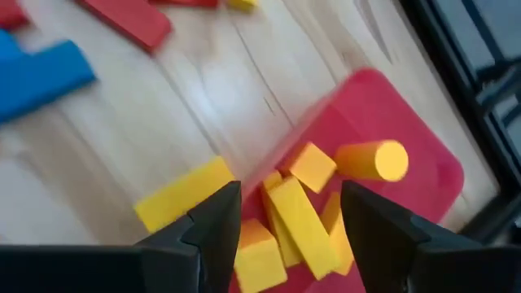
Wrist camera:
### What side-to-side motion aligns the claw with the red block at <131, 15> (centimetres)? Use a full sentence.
The lateral move that lines the hand up with the red block at <131, 15> is 11.2 centimetres left.

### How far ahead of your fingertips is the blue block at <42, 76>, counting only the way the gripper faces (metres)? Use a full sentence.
The forward distance from the fingertips along the approach axis to the blue block at <42, 76> is 0.092 metres.

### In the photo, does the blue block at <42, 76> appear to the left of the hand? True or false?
True.

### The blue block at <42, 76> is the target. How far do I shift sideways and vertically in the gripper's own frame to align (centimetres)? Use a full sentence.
The sideways and vertical offset from the gripper's axis to the blue block at <42, 76> is 16.5 centimetres left and 3.8 centimetres up.

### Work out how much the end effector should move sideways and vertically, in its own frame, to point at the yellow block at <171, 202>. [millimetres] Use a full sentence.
The alignment correction needed for the yellow block at <171, 202> in the gripper's frame is 81 millimetres left and 53 millimetres down.

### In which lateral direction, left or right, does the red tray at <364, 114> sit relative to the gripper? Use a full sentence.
Relative to the gripper, the red tray at <364, 114> is on the right.

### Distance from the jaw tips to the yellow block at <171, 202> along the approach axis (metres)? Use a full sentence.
The axial distance from the jaws to the yellow block at <171, 202> is 0.076 metres.

